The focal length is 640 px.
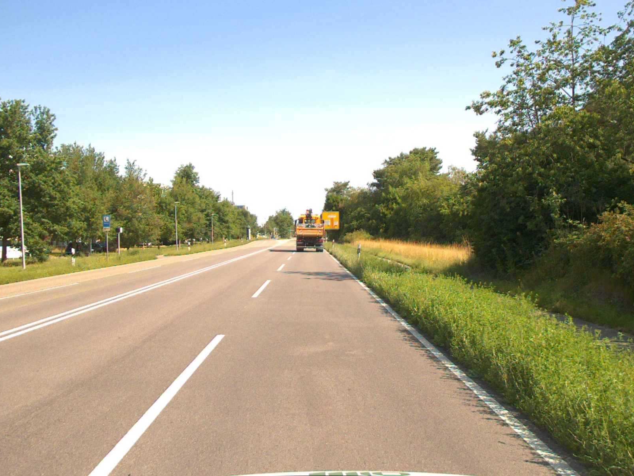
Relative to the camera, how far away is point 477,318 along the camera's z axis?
28.0 ft

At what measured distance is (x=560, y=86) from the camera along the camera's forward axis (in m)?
22.2

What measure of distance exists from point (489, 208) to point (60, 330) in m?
15.4

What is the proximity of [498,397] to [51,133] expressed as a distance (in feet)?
141

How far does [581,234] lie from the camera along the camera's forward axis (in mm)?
16847

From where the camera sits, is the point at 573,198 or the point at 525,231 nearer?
the point at 573,198

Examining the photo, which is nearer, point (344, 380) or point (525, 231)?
point (344, 380)

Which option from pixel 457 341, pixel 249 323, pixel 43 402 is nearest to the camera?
pixel 43 402

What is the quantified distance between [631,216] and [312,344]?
957 cm

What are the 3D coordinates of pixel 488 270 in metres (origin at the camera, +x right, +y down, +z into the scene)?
(6.08, 1.10, 22.62)

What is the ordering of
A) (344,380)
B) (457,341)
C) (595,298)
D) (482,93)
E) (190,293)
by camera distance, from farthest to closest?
(482,93) > (190,293) > (595,298) > (457,341) > (344,380)

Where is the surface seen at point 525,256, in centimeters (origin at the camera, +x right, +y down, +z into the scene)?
(685, 60, 2096)

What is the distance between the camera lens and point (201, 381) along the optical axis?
6730mm

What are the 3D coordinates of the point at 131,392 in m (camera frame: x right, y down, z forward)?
(-1.83, 1.45, 6.34)

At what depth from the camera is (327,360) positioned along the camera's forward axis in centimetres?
796

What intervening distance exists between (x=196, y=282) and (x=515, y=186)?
10226 millimetres

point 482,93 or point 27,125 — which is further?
point 27,125

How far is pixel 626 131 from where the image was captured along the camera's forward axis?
18105 mm

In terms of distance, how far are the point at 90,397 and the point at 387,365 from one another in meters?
3.40

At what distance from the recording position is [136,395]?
6.21 metres

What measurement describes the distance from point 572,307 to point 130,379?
33.4 ft

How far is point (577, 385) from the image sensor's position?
5.05m

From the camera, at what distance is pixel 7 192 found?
1546 inches
